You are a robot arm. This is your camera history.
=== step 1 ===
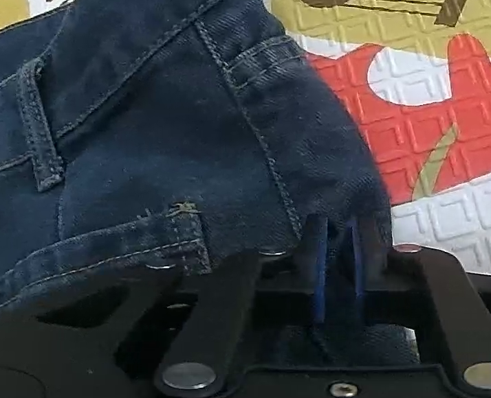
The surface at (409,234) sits 16.7 cm from the camera.
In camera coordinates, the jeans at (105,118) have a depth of 19.9 cm.
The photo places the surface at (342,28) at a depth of 20.0 cm.
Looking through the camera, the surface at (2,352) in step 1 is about 6.5 cm away.
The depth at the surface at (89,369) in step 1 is 6.4 cm.
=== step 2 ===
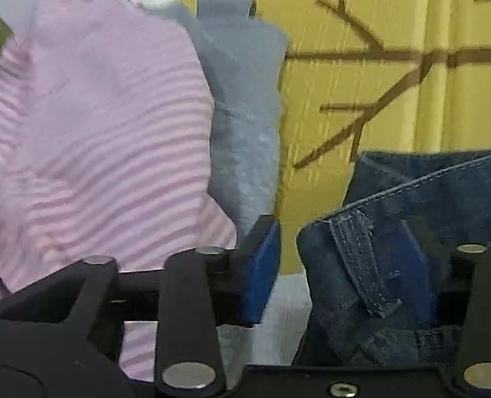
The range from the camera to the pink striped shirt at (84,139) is 25.6 cm.
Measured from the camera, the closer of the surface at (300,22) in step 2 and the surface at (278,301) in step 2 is the surface at (278,301) in step 2.
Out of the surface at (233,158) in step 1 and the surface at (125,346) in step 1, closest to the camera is the surface at (125,346) in step 1.
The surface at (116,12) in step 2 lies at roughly 30.1 cm from the camera.
